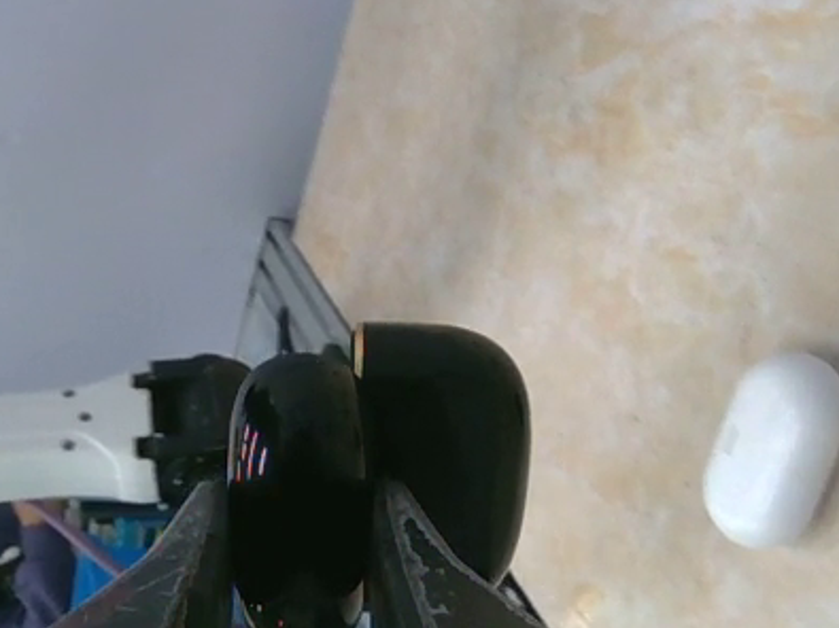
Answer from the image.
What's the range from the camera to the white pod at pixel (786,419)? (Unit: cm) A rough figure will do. Somewhere near 29 cm.
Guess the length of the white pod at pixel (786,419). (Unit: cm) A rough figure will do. Looks like 7 cm.
